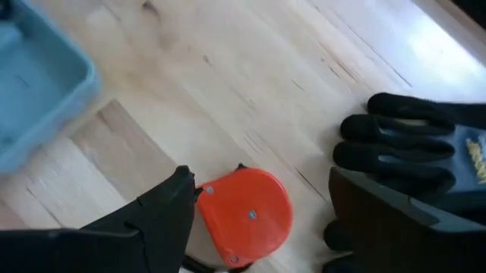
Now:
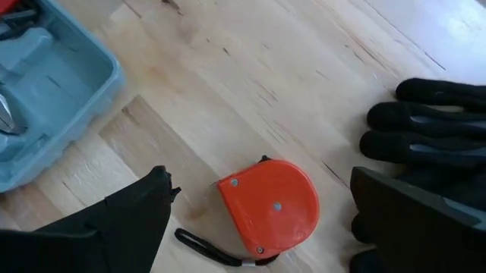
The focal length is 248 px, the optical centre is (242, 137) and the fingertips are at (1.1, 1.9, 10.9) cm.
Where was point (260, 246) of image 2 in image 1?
[234, 255]
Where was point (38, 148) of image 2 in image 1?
[2, 151]
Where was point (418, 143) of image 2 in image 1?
[385, 154]
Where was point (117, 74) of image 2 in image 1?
[92, 77]
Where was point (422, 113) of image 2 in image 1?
[390, 126]
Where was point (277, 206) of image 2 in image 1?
[252, 215]
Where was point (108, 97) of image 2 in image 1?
[82, 100]
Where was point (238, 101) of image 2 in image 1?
[217, 110]
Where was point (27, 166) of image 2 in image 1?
out of view
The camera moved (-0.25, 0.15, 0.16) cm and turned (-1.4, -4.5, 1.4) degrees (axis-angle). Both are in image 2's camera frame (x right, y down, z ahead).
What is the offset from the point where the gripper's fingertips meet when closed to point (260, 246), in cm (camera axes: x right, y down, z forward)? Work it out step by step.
Same point in image 1: (234, 255)
Lens distortion: small
Corrected for the turn = (234, 255) rotated by (1.4, 4.5, -1.4) degrees = (256, 248)
Parallax in x = 256 - 260 = -4 px, too small to triangulate
Depth ~ 16.0 cm
Right of the camera = (x - centre x) * depth / focal length = (260 - 242) * 16.0 / 248 = 1.2 cm
Down from the camera = (y - centre y) * depth / focal length = (246 - 137) * 16.0 / 248 = 7.0 cm
Offset = (right, down, depth) - fingertips = (1.2, 7.0, 16.0) - (1.1, 1.9, 10.9) = (0.1, 5.1, 5.1) cm
Would closing now pinch that exact spot? no
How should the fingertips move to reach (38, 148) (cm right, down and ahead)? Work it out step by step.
Same point in image 1: (2, 151)
Lens distortion: small
Corrected for the turn = (2, 151) rotated by (1.4, 4.5, -1.4) degrees = (38, 149)
Parallax in y = 149 - 148 = 1 px, too small to triangulate
Depth ~ 18.1 cm
Right of the camera ~ -15.1 cm
Down from the camera ~ 0.8 cm
Offset = (right, down, depth) - fingertips = (-15.1, 0.8, 18.1) - (1.1, 1.9, 10.9) = (-16.2, -1.1, 7.2) cm
Would closing now pinch that exact spot? no
